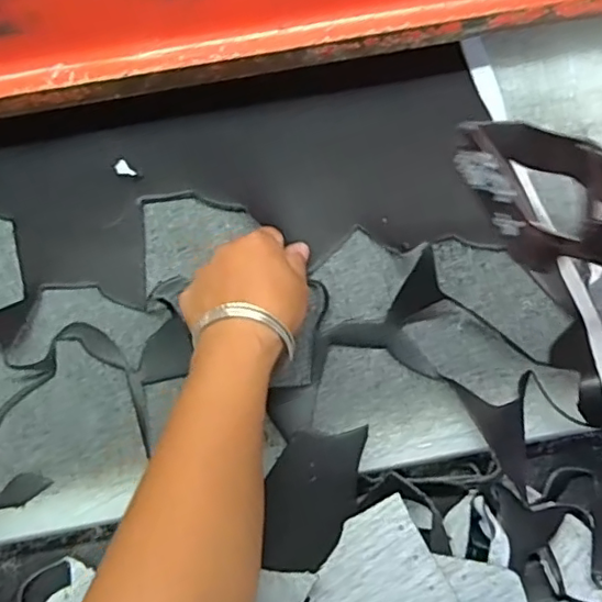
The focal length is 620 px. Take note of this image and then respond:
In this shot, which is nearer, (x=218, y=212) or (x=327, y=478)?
(x=327, y=478)

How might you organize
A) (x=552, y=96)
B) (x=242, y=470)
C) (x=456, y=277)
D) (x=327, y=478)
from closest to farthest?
(x=242, y=470)
(x=327, y=478)
(x=456, y=277)
(x=552, y=96)

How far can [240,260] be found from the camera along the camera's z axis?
1.372 feet

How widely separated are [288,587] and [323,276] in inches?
8.73

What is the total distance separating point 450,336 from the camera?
18.25 inches

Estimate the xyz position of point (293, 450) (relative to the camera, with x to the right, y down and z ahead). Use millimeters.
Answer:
(-4, 104, 436)

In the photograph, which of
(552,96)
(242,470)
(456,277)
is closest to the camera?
(242,470)

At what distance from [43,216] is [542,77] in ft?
1.474

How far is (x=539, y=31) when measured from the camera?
0.549 metres

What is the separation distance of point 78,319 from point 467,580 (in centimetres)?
34.0

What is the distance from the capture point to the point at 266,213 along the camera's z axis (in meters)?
0.514

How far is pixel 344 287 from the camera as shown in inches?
19.12

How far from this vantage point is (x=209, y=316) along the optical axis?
40.6cm

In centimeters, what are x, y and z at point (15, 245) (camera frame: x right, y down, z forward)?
(-23.1, -4.6, 52.0)

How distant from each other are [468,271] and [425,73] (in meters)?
0.204

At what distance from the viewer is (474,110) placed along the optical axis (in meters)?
0.535

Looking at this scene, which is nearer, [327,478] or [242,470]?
[242,470]

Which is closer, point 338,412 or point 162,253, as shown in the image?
point 338,412

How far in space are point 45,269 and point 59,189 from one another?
0.072 metres

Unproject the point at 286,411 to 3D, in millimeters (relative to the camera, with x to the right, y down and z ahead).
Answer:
(-10, 80, 455)

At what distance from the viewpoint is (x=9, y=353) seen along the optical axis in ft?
1.555

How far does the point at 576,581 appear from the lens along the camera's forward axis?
0.415m

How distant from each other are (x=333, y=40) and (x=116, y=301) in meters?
0.269
